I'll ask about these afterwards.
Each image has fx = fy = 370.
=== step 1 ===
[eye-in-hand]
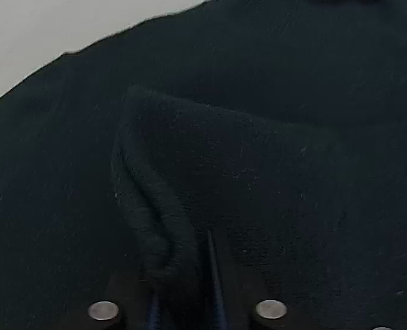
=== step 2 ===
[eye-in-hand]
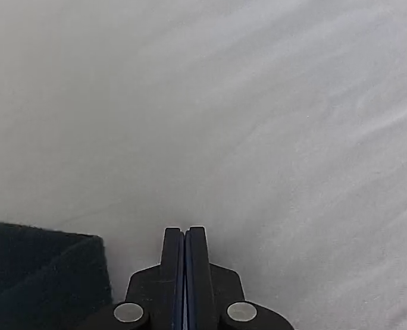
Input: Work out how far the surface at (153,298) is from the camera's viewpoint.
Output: That's 8.8 cm.
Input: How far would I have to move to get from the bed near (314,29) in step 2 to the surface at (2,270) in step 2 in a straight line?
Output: The distance is about 16.8 cm.
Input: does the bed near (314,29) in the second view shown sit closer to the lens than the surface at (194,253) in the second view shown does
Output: no
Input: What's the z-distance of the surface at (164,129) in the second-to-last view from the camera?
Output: That's 15.5 cm.
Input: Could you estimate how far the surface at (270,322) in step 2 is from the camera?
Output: The surface at (270,322) in step 2 sits about 7.7 cm away.
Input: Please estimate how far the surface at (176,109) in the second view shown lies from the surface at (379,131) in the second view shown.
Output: That's roughly 8.1 cm.
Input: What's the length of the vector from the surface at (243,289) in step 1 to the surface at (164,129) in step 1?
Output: About 8.3 cm, straight-line.
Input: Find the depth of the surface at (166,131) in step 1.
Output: Around 15.4 cm.
